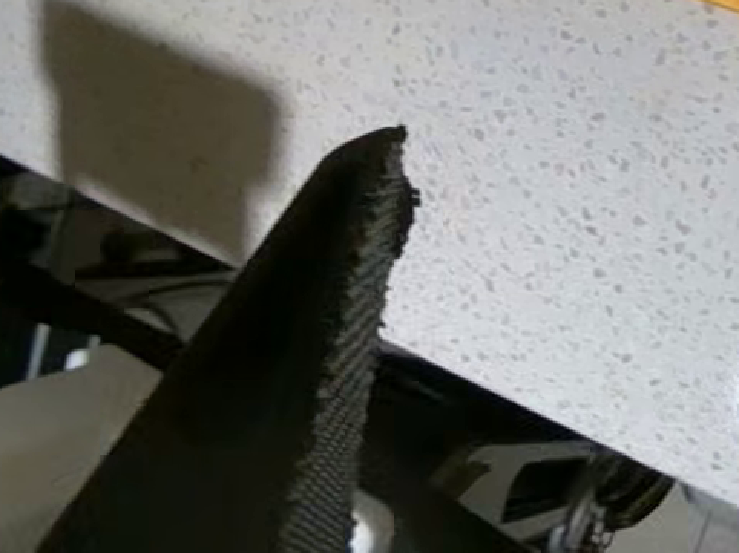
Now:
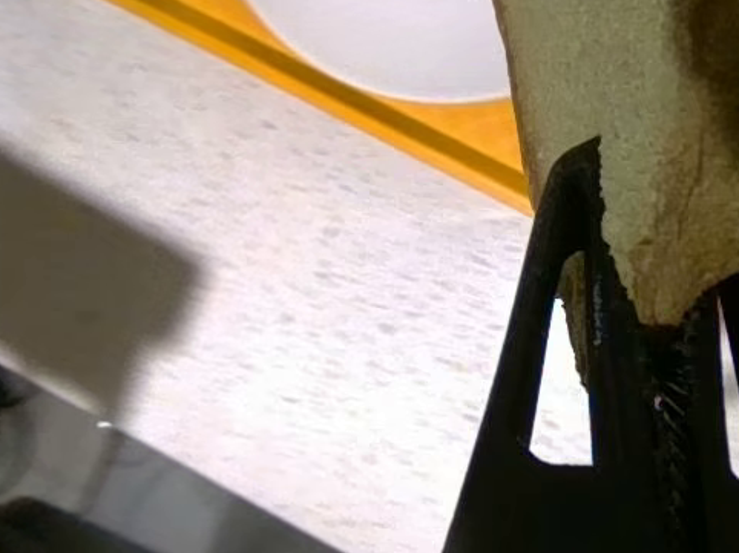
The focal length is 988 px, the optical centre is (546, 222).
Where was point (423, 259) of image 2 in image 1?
[501, 45]
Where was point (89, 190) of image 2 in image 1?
[160, 27]
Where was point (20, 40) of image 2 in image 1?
out of view
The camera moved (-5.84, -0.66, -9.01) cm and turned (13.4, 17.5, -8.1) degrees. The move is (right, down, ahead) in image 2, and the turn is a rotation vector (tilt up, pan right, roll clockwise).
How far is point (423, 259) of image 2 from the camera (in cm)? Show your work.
In image 1: (501, 45)
Lens distortion: small
With the camera's turn undone = (501, 45) rotated by (-13.4, -17.5, 8.1) degrees = (198, 248)
Shift in x = 198 - 423 = -225 px
Pixels from centre = 198 - 546 = -348 px
Depth = (focal length × move right - pixels from centre × move ahead) / shift = (988 × (-5.84) - (-348) × (-9.01)) / (-225) = (-5769.92 - 3135.48) / (-225) = -8905.4 / (-225) = 39.6 cm
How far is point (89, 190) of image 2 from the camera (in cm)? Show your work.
In image 1: (160, 27)
Lens distortion: small
With the camera's turn undone = (160, 27) rotated by (-13.4, -17.5, 8.1) degrees = (-209, 163)
Shift in x = -209 - 89 = -298 px
Pixels from centre = -209 - 546 = -755 px
Depth = (focal length × move right - pixels from centre × move ahead) / shift = (988 × (-5.84) - (-755) × (-9.01)) / (-298) = (-5769.92 - 6802.55) / (-298) = -12572.47 / (-298) = 42.2 cm
